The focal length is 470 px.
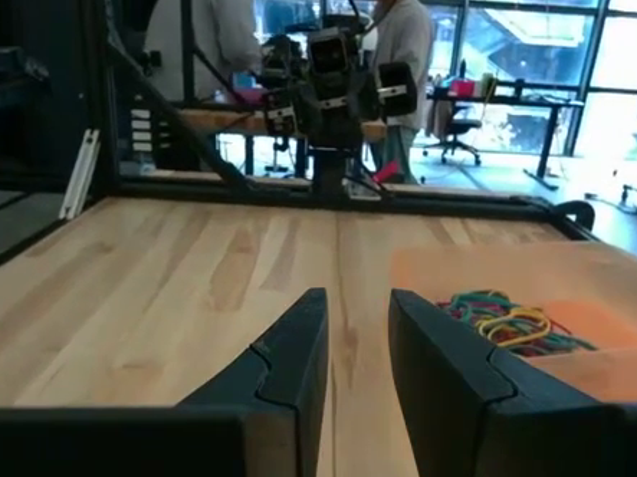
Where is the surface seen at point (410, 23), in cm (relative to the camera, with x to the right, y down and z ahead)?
(37.1, -86.5, 186.7)

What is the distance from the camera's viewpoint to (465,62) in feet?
13.837

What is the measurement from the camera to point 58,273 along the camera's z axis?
50.2 centimetres

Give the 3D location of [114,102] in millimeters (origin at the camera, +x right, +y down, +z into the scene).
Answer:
(-309, -206, 708)

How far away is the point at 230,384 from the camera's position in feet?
0.206

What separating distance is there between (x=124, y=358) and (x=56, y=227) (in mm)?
329

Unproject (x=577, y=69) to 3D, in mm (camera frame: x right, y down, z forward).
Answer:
(2326, -1518, 4143)

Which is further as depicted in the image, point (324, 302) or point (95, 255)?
point (95, 255)

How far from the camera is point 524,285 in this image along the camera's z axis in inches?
19.29

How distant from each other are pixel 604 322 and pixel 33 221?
0.741 m

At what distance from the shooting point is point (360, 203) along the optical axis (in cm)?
75.4

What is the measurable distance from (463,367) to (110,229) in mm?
633

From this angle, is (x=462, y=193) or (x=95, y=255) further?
(x=462, y=193)

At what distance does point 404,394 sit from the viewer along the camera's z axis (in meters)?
0.093

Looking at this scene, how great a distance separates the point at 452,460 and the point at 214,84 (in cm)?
185.2

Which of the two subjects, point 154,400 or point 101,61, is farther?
point 101,61

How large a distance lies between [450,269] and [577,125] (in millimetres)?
4411

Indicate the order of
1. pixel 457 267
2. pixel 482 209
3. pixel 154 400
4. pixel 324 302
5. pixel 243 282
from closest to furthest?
pixel 324 302 → pixel 154 400 → pixel 457 267 → pixel 243 282 → pixel 482 209

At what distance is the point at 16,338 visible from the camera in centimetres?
39.3

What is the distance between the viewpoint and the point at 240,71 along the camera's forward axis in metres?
1.747

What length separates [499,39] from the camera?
4130 millimetres

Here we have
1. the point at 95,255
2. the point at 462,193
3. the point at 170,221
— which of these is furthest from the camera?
the point at 462,193

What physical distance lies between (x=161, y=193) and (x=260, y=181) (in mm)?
179
